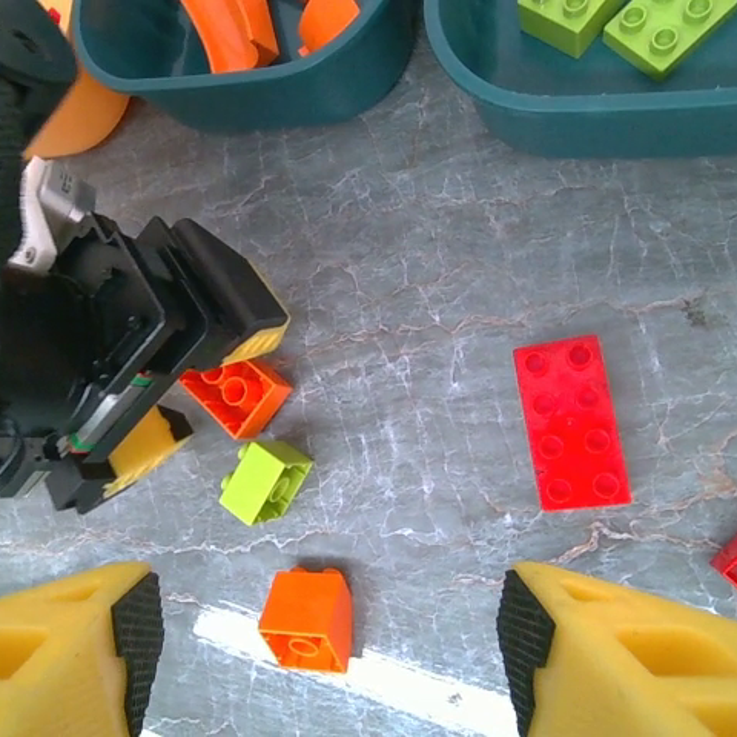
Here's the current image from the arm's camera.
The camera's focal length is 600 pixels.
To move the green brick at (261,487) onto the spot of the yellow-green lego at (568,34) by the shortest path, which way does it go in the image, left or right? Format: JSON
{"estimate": "right"}
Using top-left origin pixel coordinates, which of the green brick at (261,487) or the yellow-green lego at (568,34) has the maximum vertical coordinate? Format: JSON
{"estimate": "the green brick"}
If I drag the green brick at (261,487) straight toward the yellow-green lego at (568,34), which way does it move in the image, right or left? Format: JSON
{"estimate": "right"}
